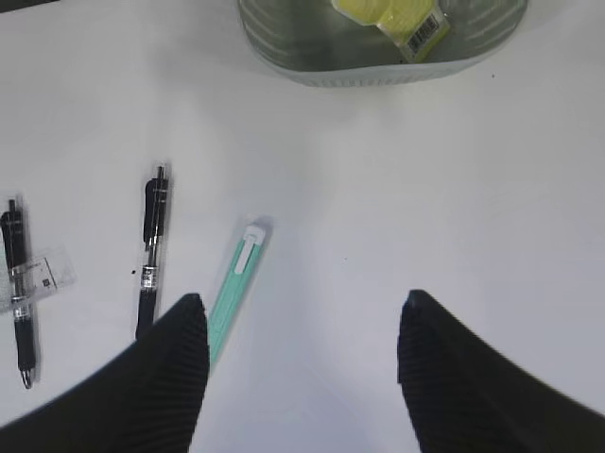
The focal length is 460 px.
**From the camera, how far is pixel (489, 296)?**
Pixel (489, 296) is at a depth of 0.326m.

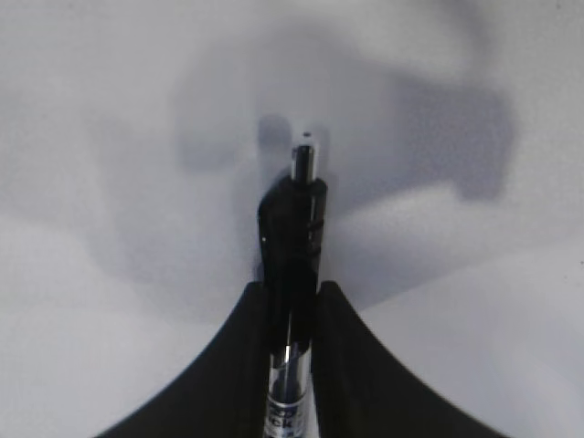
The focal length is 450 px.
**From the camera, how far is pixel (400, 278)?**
Pixel (400, 278) is at a depth of 0.122m.

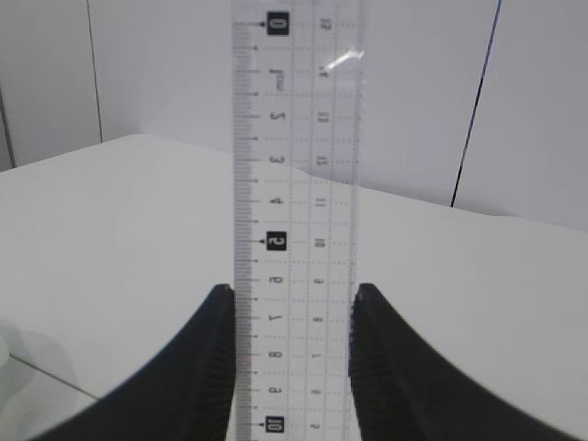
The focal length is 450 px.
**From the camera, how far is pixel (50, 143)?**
Pixel (50, 143) is at a depth of 1.130m.

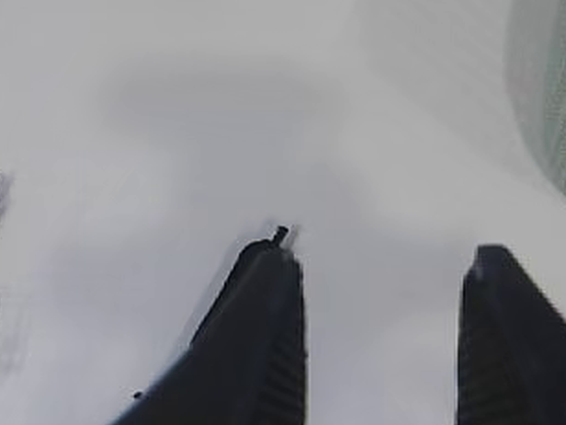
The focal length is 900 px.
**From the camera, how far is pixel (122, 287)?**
Pixel (122, 287) is at a depth of 0.383m.

